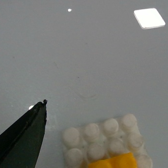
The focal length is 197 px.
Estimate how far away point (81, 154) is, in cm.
28.6
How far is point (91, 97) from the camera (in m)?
0.38
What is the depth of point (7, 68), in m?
0.41
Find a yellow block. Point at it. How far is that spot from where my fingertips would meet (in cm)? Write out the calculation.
Where the fingertips would meet: pixel (120, 98), depth ≈ 10.2 cm
Yellow block: pixel (113, 165), depth ≈ 25.0 cm
Ahead = object depth − fingertip depth = 25.0 − 10.2 = 14.8 cm
Right of the fingertips ≈ 0.3 cm
Down from the fingertips ≈ 11.7 cm
Total distance = √(ahead² + right² + down²) = √(14.8² + 0.3² + 11.7²) = 18.9 cm
